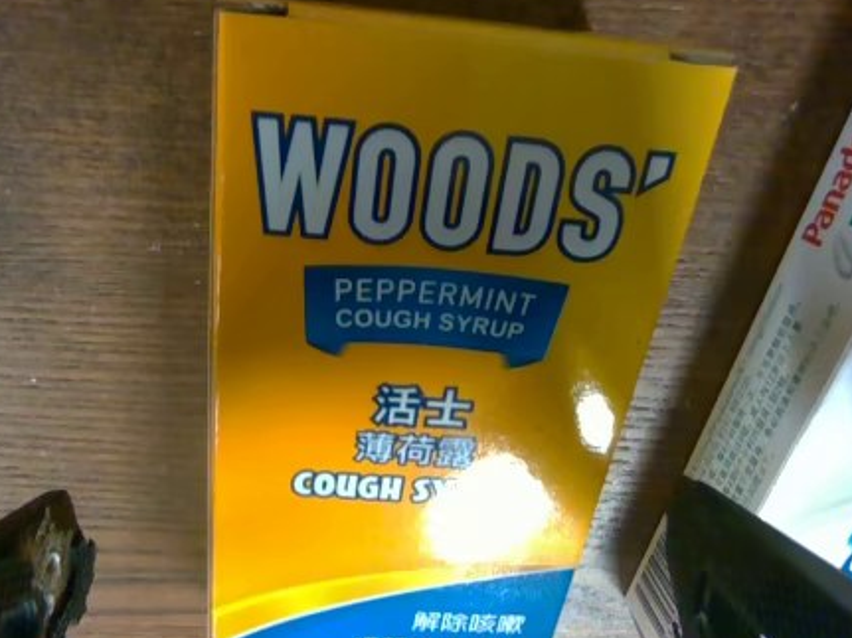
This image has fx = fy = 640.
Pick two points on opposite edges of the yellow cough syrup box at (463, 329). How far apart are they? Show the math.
Physical span ≈ 5.5 cm
Edges: (211, 324), (648, 333)
Span in pixels = sqrt((648 - 211)^2 + (333 - 324)^2) = 437 px
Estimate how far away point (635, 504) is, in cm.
14.4
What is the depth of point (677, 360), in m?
0.129
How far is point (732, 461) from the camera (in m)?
0.127
